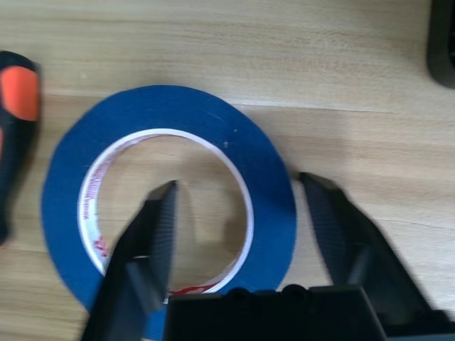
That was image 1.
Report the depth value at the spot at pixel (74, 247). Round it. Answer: 0.15 meters
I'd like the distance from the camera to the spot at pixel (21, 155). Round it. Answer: 0.14 meters
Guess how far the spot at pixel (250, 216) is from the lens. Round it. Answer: 0.14 meters
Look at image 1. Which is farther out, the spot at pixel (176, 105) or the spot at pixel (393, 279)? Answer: The spot at pixel (176, 105)
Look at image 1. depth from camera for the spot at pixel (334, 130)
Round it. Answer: 0.13 meters
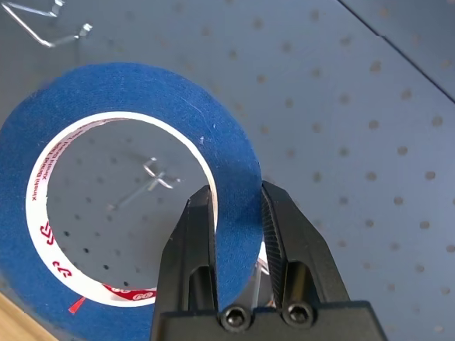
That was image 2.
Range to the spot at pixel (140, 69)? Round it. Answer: 0.12 meters
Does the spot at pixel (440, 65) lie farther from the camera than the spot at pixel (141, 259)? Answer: No
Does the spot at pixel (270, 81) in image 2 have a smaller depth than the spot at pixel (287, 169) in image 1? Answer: No
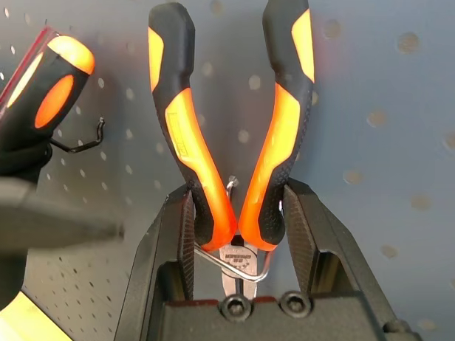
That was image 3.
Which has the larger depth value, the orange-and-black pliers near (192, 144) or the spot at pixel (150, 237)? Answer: The orange-and-black pliers near (192, 144)
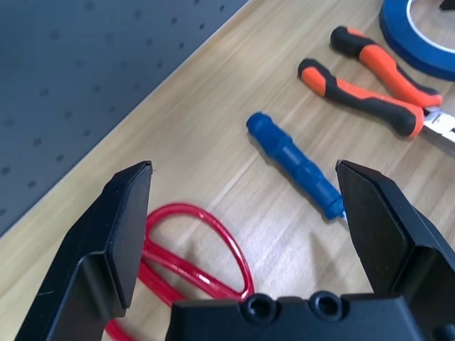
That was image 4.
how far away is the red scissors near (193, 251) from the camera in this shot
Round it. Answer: 0.22 meters
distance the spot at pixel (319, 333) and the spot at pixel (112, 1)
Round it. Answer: 0.21 meters
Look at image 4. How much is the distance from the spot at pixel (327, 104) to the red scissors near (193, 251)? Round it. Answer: 0.15 meters
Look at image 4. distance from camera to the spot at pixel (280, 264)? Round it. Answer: 0.21 meters
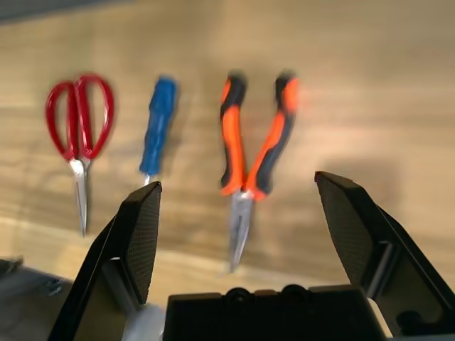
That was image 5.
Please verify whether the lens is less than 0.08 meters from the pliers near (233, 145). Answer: No
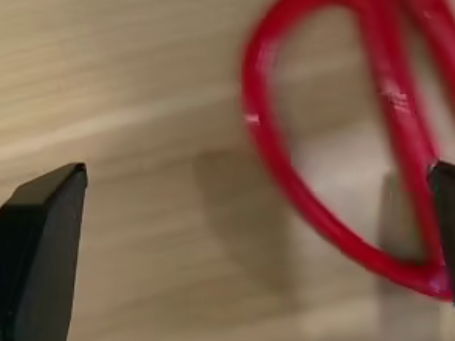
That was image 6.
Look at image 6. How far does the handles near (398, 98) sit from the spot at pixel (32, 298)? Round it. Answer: 0.10 meters
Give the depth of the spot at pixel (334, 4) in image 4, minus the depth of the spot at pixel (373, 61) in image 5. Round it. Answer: 0.11 meters
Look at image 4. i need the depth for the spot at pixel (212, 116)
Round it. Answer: 0.26 meters
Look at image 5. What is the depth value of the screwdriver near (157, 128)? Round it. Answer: 0.23 meters
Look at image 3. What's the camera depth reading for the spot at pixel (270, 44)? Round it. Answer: 0.10 meters
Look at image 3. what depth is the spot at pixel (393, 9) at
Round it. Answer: 0.10 meters
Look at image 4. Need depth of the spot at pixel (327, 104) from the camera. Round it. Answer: 0.26 meters
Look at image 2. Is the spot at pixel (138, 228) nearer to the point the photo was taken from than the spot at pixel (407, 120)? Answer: No
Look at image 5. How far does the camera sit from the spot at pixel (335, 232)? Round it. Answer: 0.11 meters
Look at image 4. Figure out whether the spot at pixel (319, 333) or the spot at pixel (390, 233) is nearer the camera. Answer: The spot at pixel (319, 333)
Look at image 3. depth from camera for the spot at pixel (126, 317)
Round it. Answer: 0.06 meters
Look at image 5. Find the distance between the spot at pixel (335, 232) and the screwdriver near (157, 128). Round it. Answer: 0.17 meters
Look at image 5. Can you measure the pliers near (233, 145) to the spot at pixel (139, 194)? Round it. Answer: 0.11 meters
